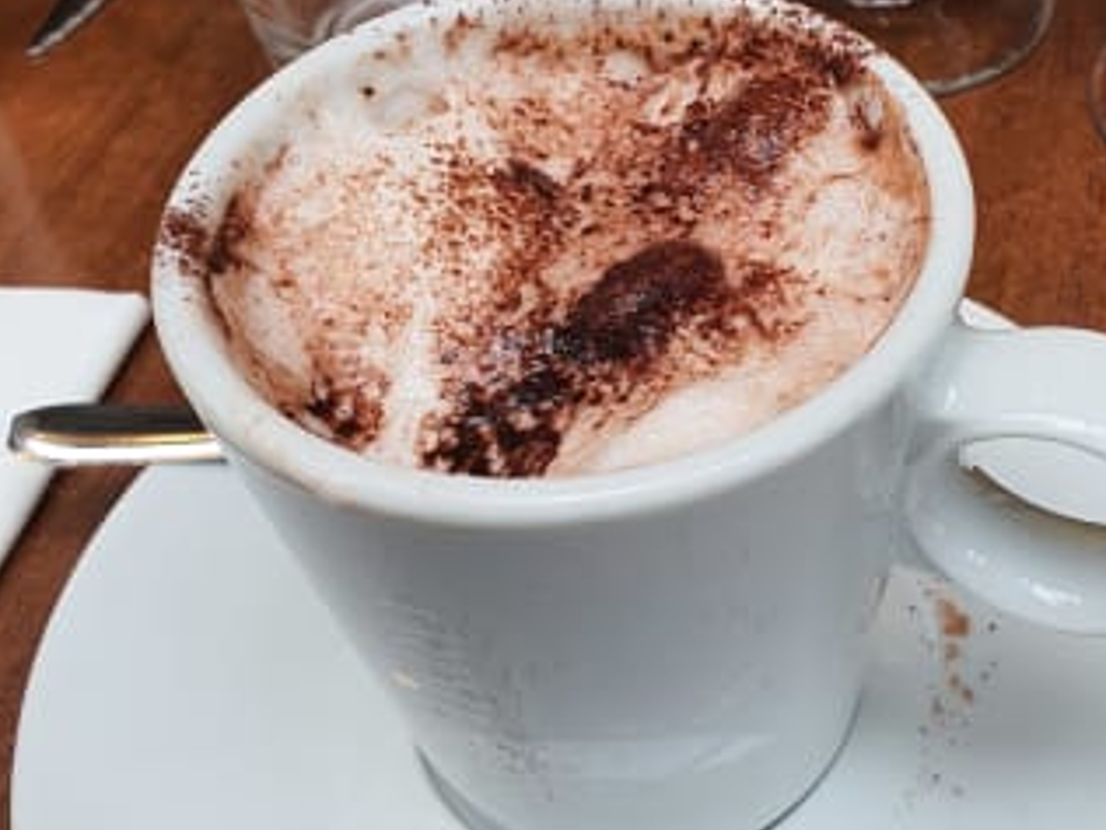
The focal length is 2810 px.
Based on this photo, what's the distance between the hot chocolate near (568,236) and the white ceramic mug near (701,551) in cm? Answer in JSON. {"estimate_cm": 5.3}
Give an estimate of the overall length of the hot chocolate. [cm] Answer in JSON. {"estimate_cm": 8.9}
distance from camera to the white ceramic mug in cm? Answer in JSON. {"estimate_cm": 31.5}
